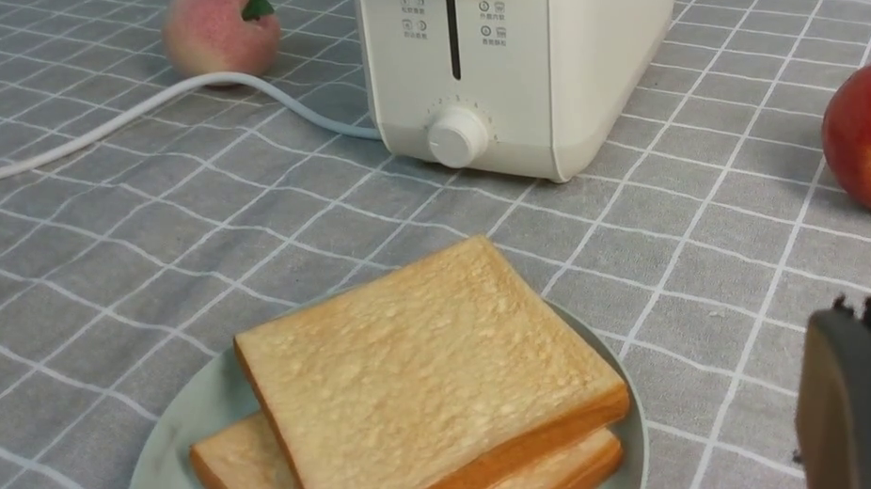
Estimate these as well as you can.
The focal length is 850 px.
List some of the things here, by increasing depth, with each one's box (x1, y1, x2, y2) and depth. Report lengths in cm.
- bread slice: [234, 235, 630, 489]; 32.0 cm
- light green plate: [130, 301, 649, 489]; 34.8 cm

